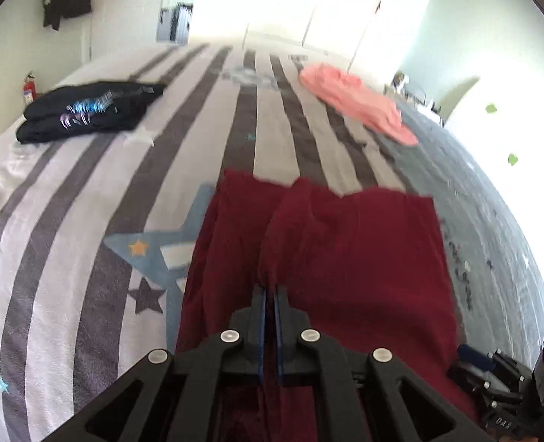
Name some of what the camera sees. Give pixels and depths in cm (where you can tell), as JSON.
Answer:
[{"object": "whole folded black clothes", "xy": [86, 111], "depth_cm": 23.2}, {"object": "bed", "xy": [67, 215]}, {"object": "maroon garment", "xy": [351, 253]}]

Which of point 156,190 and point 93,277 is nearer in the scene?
point 93,277

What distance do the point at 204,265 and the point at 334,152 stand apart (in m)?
0.295

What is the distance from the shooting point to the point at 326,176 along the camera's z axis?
0.320 meters

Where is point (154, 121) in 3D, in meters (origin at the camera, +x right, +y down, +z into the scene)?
(-0.183, -0.158, 0.308)

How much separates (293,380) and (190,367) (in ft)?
0.113

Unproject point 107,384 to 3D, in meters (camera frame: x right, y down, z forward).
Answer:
(-0.118, 0.116, 0.103)

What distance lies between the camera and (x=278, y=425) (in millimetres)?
108

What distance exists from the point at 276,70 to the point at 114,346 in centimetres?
81.6

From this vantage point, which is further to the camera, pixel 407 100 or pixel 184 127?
pixel 407 100

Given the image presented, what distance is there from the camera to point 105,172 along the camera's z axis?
0.727 feet

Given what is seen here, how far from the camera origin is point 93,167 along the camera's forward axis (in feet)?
0.723

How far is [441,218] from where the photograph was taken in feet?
1.165

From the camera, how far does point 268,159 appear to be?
309 mm

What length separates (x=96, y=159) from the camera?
0.229 metres

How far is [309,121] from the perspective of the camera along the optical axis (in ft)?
1.417

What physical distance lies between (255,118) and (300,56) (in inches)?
55.13

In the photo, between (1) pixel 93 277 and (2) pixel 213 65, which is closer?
(1) pixel 93 277
